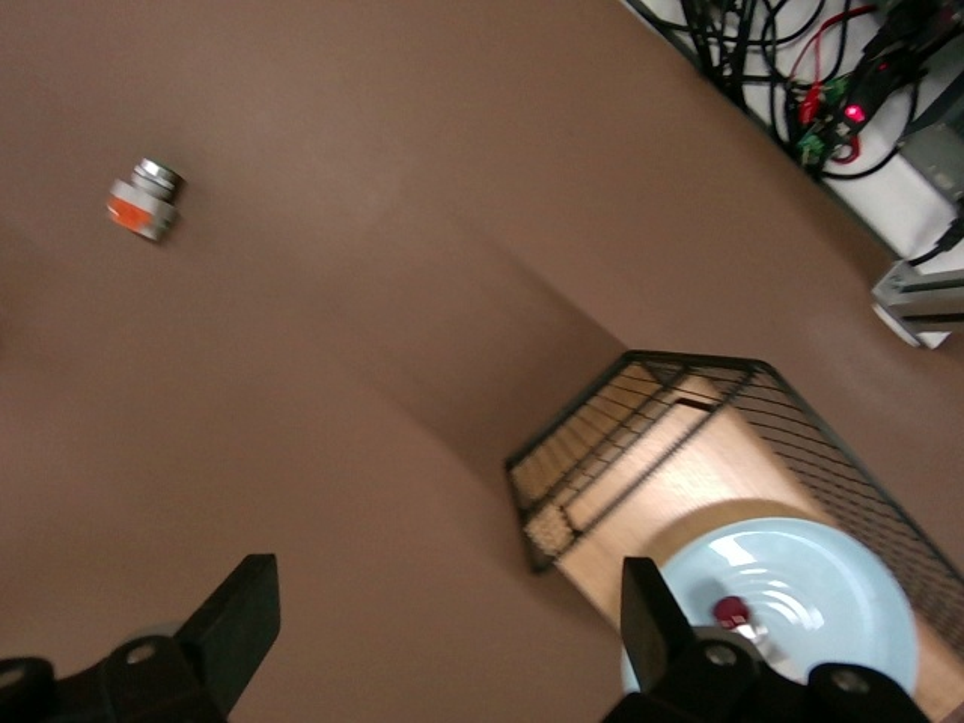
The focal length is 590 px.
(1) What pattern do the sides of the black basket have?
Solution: A wire grid
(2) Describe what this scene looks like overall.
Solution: A brown surface is seen from above, with two black gripper fingers at the bottom edge. A black wire basket with a wooden base holds a light blue plate, and a small white and orange object with a silvery end lies by itself on the left. In the top right corner there are tangled cables and some electronics on a white surface.
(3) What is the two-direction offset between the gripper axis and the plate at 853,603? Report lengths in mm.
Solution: 251 right, 111 down
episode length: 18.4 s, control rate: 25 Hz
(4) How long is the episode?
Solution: The episode is 18.4 seconds long.
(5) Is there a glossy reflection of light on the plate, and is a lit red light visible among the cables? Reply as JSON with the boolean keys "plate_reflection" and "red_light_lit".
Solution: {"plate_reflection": true, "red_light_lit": true}
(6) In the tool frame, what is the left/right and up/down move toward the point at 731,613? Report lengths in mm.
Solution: 161 right, 106 down
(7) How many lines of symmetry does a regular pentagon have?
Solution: A regular pentagon has five lines of symmetry.
